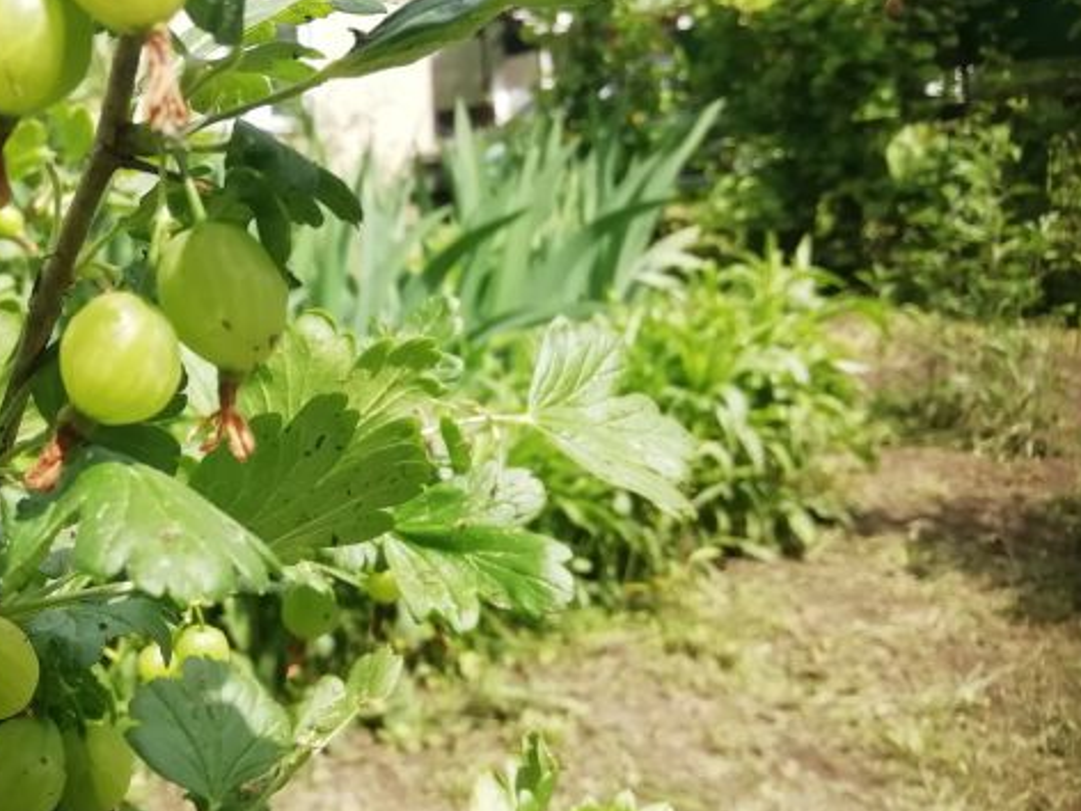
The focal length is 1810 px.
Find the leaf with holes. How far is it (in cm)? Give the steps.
Location: (154, 534)
Opposite edges: (46, 507), (273, 571)
Size in the image = sqrt((273 - 46)^2 + (571 - 507)^2) = 236 px
True size ≈ 2.6 cm
Depth = focal length * true size / size in the image = 1810 * 2.6 / 236 = 19.9 cm
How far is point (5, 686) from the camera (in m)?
0.218
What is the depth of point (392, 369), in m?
0.254
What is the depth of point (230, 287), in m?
0.204
